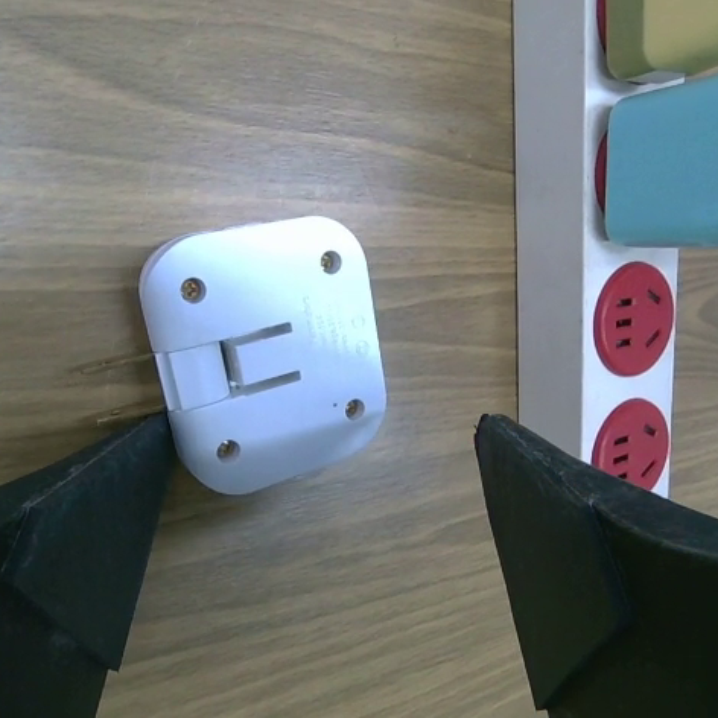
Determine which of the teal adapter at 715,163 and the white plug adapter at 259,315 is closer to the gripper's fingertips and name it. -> white plug adapter
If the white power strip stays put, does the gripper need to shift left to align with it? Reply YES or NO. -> NO
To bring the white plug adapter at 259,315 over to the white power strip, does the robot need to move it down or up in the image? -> up
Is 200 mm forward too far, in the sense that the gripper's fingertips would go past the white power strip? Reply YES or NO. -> YES
